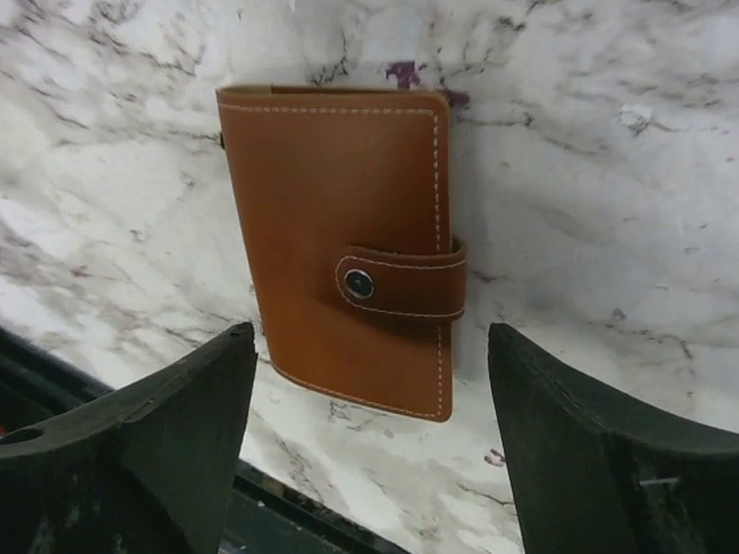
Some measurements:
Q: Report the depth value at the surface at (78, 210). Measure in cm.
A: about 24cm
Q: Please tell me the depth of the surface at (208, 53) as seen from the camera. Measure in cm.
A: about 17cm
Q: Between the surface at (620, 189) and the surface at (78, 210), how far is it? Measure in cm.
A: about 22cm
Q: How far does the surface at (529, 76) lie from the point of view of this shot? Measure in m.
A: about 0.13m
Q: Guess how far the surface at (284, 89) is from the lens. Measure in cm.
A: about 16cm
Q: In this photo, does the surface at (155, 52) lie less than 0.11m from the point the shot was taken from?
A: no
